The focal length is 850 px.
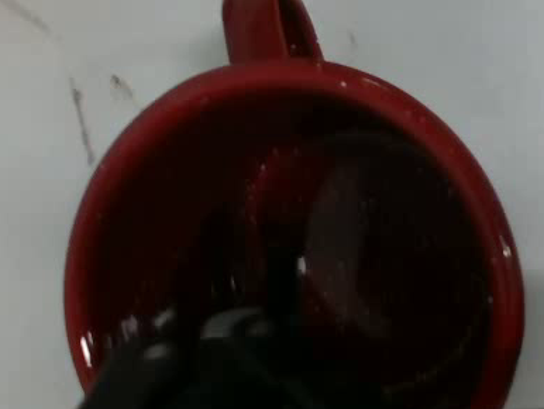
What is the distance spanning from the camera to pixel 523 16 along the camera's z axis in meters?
0.24

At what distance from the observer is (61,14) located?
28.0 cm

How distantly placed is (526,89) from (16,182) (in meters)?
0.17

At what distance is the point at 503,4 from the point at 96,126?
5.22 inches

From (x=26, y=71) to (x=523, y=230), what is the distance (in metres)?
0.17

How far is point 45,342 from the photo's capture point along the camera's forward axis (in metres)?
0.29

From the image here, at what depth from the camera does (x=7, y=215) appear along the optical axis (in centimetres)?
28.9

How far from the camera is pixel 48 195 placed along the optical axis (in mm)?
285

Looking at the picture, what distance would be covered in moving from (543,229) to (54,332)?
0.16 metres

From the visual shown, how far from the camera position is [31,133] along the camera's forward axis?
28.5 cm

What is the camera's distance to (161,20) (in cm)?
27.1

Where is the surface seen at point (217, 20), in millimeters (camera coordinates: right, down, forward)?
(-17, -58, 266)

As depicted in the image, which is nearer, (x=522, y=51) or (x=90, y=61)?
(x=522, y=51)

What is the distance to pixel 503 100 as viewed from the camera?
24.4 centimetres

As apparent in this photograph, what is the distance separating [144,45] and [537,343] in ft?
0.49

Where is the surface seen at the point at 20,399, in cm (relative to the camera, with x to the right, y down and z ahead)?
(-8.4, 6.5, 29.1)

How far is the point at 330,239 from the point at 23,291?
0.377 ft

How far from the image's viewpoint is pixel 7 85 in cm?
28.6

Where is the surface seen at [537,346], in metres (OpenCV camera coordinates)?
(0.077, 0.041, 0.247)
